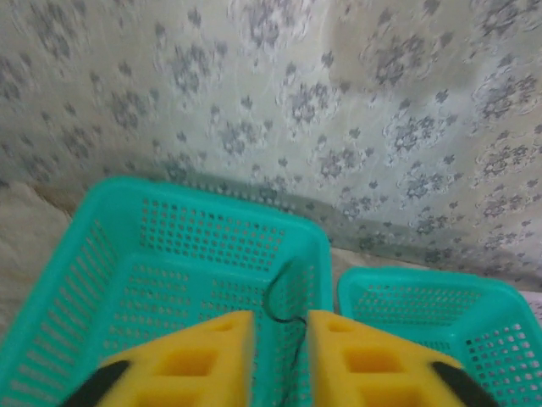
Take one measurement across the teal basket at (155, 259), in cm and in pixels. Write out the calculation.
Actual span ≈ 26.6 cm
Opposite edges: (32, 292), (331, 291)
Apparent span = √((331 - 32)² + (292 - 291)²) = 299 px
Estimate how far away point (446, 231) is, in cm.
47.0
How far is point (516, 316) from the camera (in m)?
0.408
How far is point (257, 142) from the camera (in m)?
0.364
